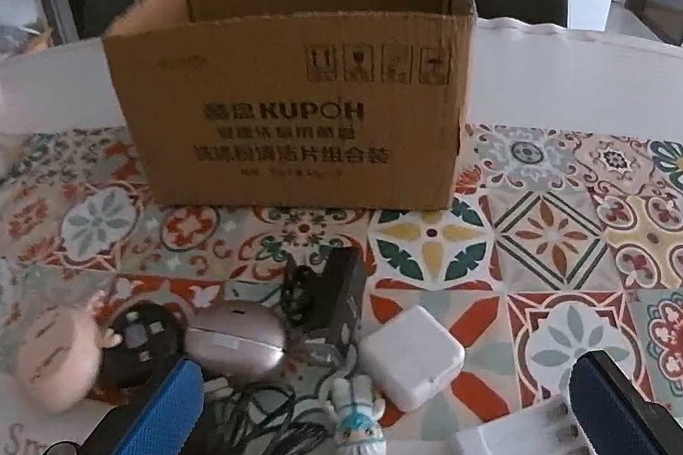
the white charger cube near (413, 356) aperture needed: 45 millimeters
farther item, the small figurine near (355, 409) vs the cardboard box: the cardboard box
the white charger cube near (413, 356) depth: 223 millimeters
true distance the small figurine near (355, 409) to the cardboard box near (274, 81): 185 millimeters
